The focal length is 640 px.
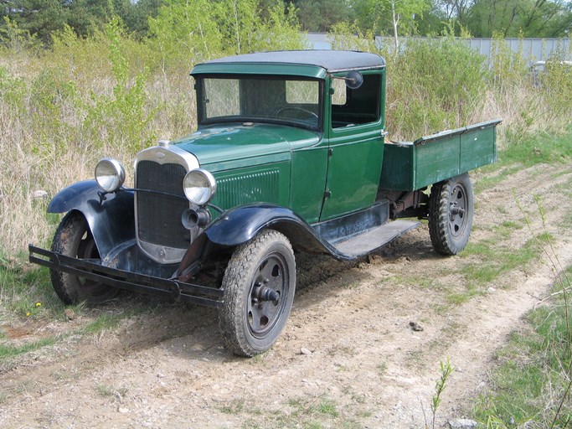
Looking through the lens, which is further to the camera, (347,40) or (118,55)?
(347,40)

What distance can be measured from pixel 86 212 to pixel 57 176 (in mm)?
2244

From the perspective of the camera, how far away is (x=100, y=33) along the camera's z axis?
45.3 ft

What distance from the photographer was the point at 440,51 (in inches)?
460

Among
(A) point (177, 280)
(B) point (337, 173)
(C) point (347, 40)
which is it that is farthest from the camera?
(C) point (347, 40)

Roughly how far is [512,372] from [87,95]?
6.98 m

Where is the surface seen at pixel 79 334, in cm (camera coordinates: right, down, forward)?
(-145, 85, 453)

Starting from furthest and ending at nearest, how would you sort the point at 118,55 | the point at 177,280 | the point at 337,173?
1. the point at 118,55
2. the point at 337,173
3. the point at 177,280

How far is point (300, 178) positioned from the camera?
16.6ft

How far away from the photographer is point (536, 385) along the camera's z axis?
12.2 ft

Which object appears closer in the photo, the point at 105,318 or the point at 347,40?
the point at 105,318

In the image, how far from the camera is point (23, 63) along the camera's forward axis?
10414 mm

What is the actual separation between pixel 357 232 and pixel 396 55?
707cm

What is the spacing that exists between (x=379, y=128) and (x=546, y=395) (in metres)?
3.01

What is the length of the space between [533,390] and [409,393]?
70 cm

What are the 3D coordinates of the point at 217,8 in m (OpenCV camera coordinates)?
(-1.41, -4.23, 13.22)

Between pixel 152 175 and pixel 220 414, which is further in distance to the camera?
pixel 152 175

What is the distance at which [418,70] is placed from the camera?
11.7 m

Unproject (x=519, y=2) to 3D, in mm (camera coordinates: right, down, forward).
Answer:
(15335, -13934, 42125)

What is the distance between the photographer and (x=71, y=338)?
4.45m

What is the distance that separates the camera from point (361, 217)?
5.88m

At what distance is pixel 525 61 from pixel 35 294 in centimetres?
1172

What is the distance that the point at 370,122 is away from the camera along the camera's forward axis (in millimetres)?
5766
